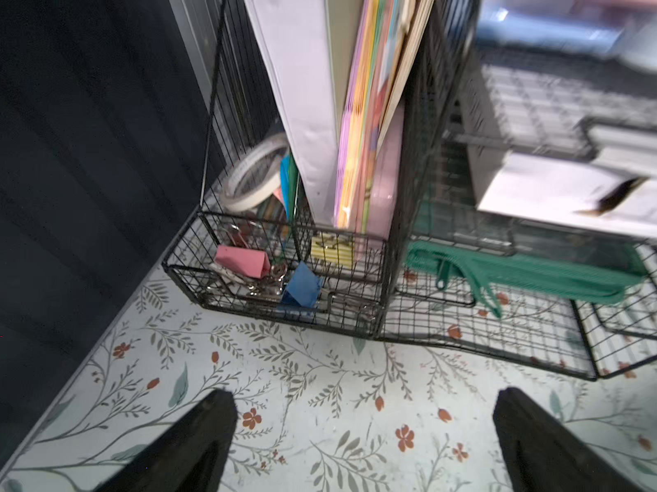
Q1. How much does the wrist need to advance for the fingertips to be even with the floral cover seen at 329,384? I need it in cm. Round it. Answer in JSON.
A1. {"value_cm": 11}

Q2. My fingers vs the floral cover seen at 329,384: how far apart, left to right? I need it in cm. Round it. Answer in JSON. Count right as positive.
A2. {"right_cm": -3}

